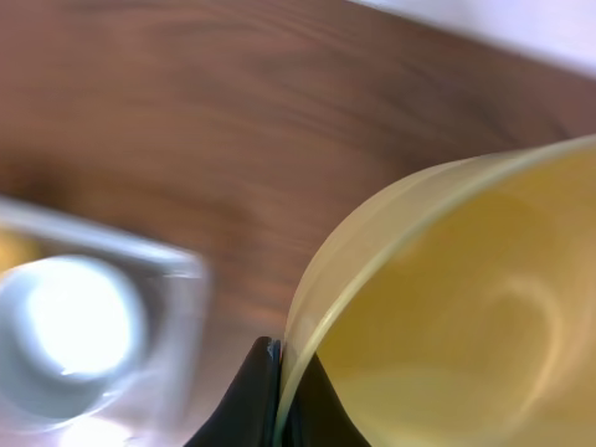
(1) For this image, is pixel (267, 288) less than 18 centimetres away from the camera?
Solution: Nope
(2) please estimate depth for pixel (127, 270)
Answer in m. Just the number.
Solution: 0.355
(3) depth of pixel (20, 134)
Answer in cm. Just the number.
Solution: 36.9
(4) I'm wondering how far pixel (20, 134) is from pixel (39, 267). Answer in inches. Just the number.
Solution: 6.3
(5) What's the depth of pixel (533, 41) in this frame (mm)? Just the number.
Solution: 421
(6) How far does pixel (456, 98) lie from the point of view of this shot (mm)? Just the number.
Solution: 418
